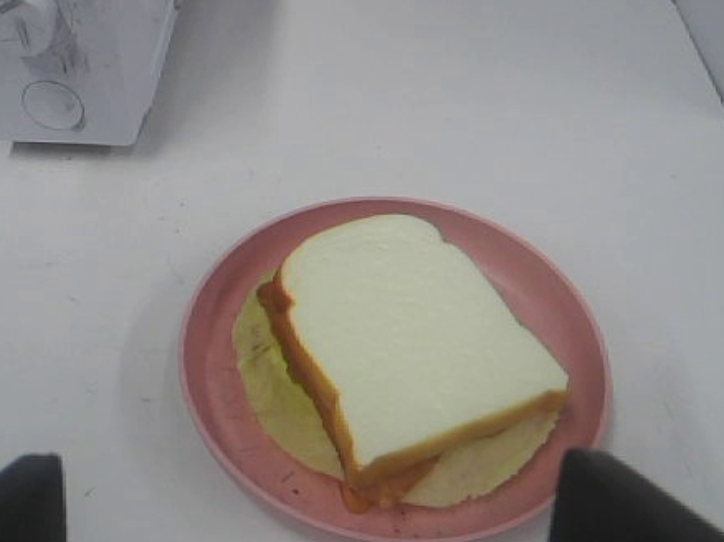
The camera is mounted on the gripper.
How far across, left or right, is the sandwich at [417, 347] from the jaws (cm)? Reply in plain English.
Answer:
The left/right gap between the gripper fingers and the sandwich at [417, 347] measures 5.4 cm to the right.
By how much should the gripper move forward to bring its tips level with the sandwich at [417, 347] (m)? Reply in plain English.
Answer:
To be level with the sandwich at [417, 347], the gripper must still advance 0.241 m.
